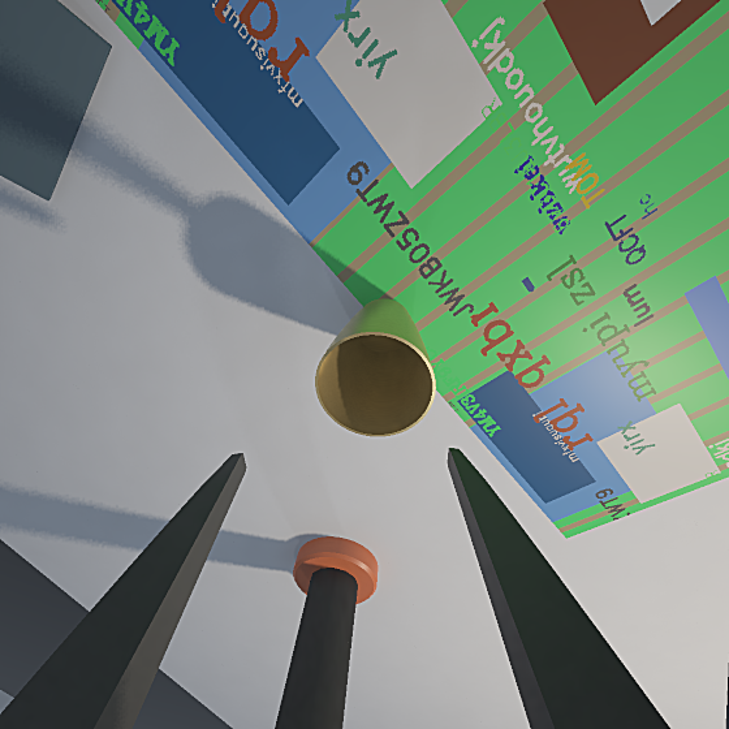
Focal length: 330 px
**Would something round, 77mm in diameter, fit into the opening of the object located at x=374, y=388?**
no

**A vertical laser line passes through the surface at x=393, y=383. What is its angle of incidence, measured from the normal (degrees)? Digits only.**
84

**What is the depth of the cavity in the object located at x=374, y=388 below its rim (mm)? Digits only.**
83

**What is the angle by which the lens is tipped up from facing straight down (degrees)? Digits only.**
27

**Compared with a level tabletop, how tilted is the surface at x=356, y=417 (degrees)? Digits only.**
87

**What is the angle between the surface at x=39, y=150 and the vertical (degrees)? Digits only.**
63

